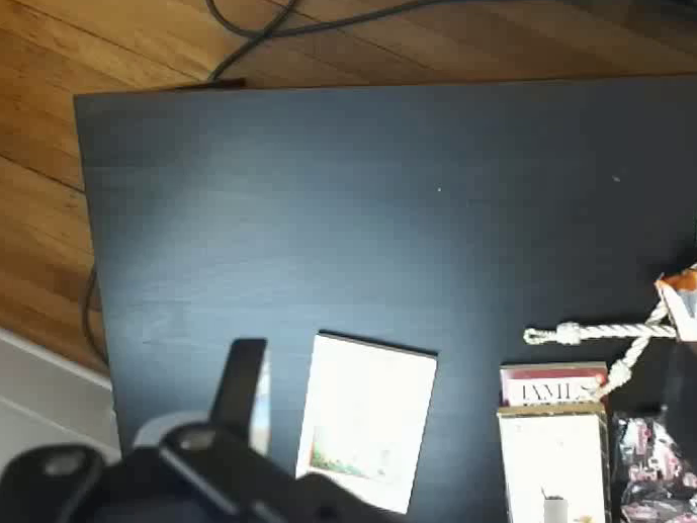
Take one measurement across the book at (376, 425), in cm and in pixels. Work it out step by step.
True size: about 13.6 cm
Endpoints: (304, 411), (422, 434)
Apparent size = sqrt((422 - 304)^2 + (434 - 411)^2) = 120 px
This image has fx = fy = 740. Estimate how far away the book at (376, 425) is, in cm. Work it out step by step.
Depth = focal length * true size / apparent size = 740 * 13.6 / 120 = 83.9 cm
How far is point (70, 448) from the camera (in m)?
0.109
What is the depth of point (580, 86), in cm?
69.4
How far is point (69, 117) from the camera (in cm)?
130.8
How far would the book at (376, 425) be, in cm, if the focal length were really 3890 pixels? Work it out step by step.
Depth = focal length * true size / apparent size = 3890 * 13.6 / 120 = 440.9 cm
